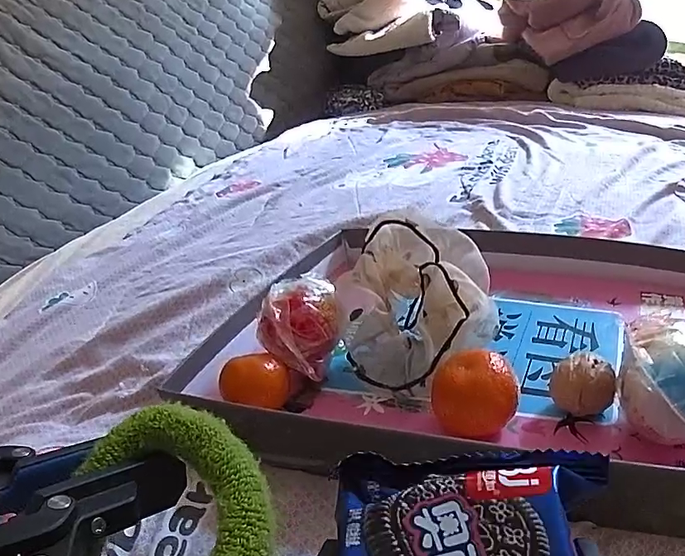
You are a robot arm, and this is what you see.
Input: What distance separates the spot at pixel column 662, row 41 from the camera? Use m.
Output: 0.973 metres
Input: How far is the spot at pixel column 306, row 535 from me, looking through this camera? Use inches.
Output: 7.3 inches
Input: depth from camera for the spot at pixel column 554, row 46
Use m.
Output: 1.066 metres
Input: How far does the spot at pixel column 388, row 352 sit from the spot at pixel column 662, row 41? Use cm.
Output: 119.5 centimetres
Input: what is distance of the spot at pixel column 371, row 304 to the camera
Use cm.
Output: 26.7 centimetres
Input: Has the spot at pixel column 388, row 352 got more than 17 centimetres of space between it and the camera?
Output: yes
